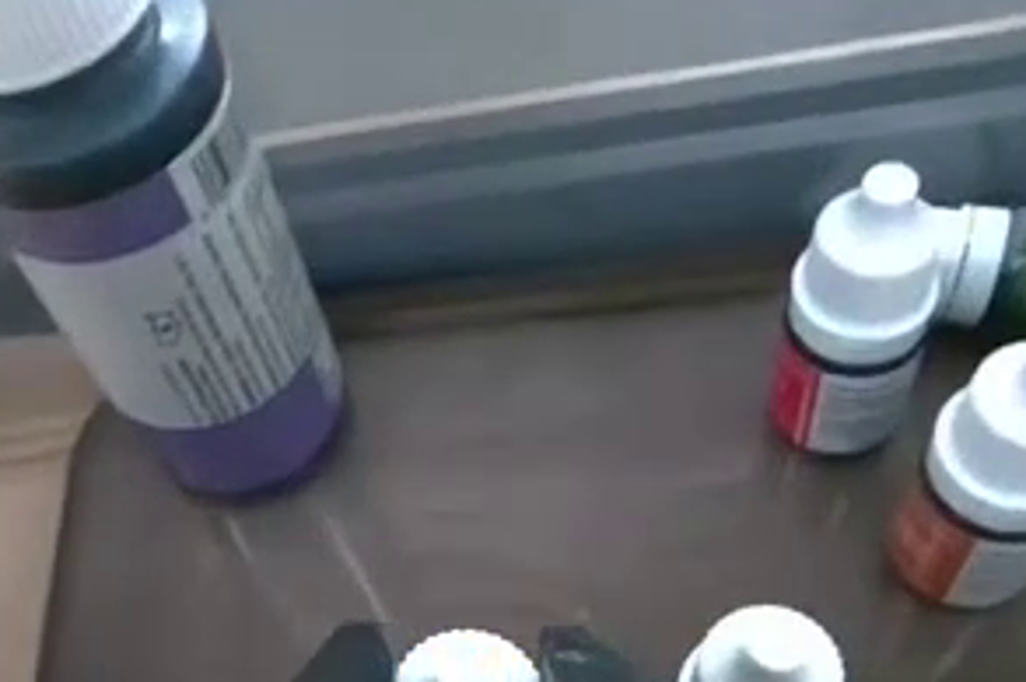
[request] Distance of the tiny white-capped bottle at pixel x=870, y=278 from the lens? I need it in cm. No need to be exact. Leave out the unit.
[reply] 14
